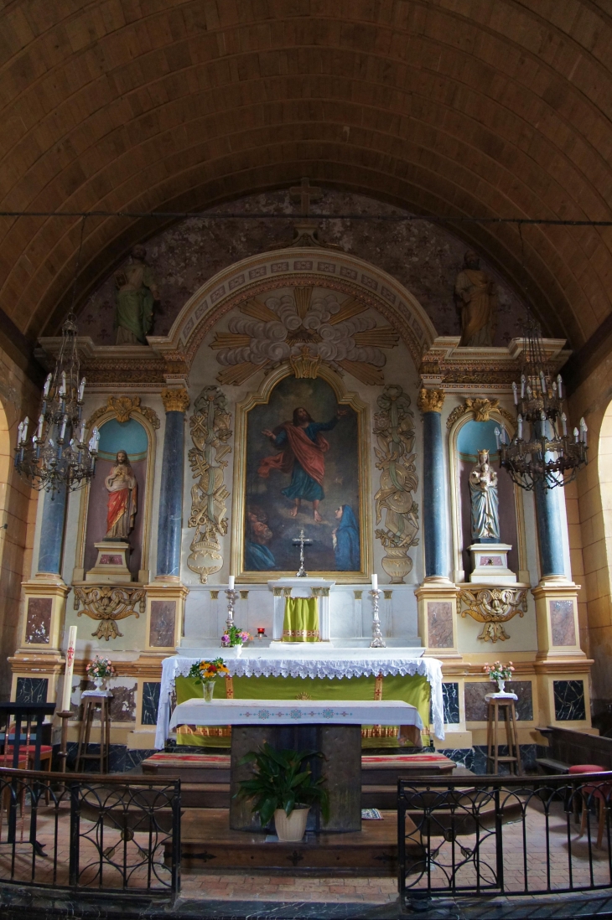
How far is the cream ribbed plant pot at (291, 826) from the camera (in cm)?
602.7
